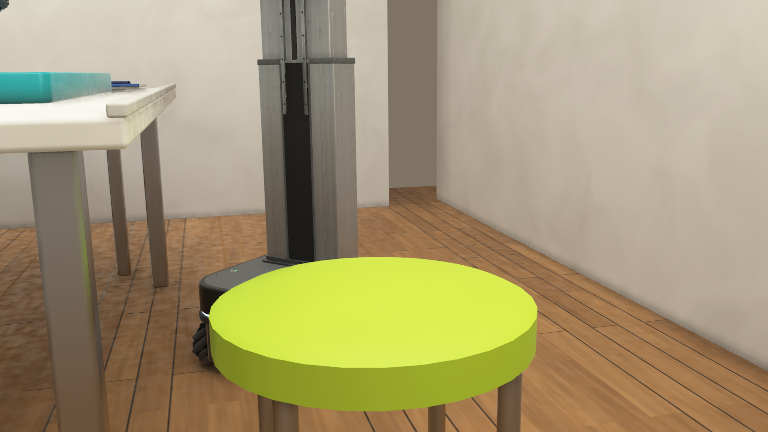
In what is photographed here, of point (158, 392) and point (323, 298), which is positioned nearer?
point (323, 298)

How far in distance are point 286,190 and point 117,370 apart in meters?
0.67

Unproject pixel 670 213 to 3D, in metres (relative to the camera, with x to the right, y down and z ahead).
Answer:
(0.903, -0.008, 2.203)

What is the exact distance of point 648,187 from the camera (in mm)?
2304

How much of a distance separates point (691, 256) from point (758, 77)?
0.57m

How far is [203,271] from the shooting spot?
9.359ft

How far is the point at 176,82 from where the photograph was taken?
376.4 cm

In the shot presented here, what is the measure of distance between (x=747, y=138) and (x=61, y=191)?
1.71 metres

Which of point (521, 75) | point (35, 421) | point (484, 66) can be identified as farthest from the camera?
point (484, 66)

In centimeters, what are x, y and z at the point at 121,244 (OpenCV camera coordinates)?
(-103.9, 11.3, 276.7)

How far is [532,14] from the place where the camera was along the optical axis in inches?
118.92

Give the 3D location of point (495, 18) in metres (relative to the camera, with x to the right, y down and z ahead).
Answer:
(0.542, -0.959, 3.395)

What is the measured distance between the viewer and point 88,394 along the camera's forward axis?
954 mm

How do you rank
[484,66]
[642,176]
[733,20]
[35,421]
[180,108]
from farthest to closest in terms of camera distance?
[180,108] → [484,66] → [642,176] → [733,20] → [35,421]

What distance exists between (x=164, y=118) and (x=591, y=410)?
2.89 m

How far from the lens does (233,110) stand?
386.7 centimetres

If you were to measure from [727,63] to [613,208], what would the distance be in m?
0.71

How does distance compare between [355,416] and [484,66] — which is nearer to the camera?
[355,416]

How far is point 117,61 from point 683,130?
9.301ft

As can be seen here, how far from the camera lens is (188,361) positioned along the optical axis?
1.96m

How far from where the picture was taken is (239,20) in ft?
12.42

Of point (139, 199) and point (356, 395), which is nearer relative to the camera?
point (356, 395)

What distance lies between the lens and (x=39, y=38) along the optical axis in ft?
11.67
